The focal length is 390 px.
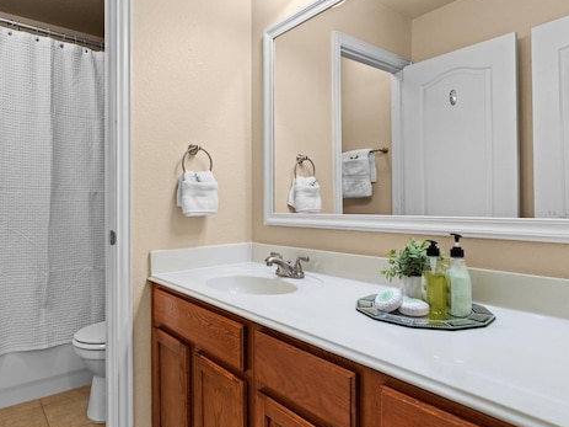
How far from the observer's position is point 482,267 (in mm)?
1178

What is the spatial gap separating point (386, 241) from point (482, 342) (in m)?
0.60

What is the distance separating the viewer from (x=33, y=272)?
217 cm

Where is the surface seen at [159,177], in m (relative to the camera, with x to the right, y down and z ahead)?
(-0.54, -0.15, 1.64)

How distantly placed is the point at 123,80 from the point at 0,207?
1.17 m

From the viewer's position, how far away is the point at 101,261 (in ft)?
7.91

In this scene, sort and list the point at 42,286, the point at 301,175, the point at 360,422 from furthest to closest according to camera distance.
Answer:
the point at 42,286, the point at 301,175, the point at 360,422

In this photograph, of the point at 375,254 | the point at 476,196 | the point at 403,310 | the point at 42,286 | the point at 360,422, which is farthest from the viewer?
the point at 42,286

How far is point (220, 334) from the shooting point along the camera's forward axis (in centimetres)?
121

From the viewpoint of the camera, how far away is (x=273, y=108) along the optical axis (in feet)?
6.04

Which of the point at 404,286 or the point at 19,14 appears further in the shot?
the point at 19,14

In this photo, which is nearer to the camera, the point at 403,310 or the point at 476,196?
the point at 403,310

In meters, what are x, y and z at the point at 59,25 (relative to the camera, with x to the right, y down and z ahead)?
(-1.64, -1.37, 2.74)

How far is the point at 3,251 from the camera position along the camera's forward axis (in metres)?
2.07

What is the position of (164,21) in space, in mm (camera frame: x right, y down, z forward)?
(-521, -827, 1648)

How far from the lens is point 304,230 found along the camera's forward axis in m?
1.73

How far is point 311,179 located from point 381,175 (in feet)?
1.18

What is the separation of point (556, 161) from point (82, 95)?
239 cm

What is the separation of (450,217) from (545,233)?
0.82 ft

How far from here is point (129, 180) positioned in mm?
1548

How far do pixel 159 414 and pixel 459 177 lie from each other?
1.44 metres

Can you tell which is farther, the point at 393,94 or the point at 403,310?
the point at 393,94

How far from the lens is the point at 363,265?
4.78 ft
